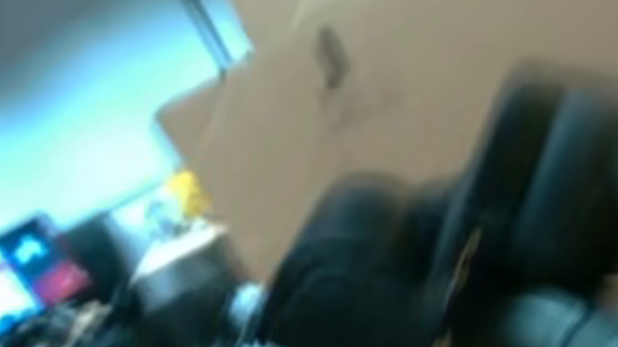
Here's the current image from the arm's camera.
In this image, the depth of the point at (84, 320) is roughly 357cm.
The distance from the camera to the point at (116, 99) is 393cm.
The scene depth at the point at (344, 151) is 94cm.
